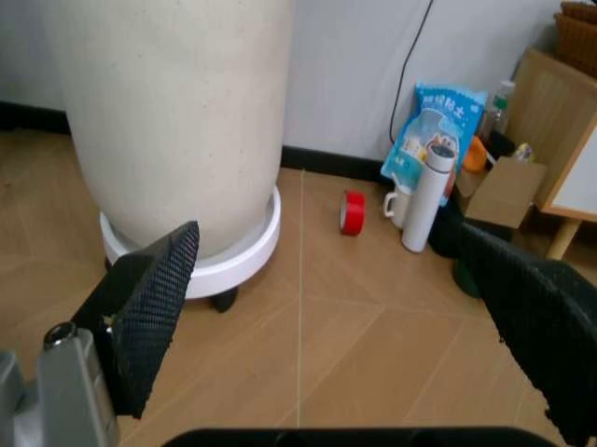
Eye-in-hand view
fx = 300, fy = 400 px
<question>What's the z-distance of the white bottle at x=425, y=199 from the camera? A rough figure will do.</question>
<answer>Somewhere near 786 mm.</answer>
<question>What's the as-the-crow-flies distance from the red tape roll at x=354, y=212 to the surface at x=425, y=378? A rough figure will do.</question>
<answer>~349 mm</answer>
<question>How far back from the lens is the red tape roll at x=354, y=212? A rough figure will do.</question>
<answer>That's 818 mm.</answer>
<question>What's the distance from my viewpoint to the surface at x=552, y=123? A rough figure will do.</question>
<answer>Somewhere near 742 mm.</answer>
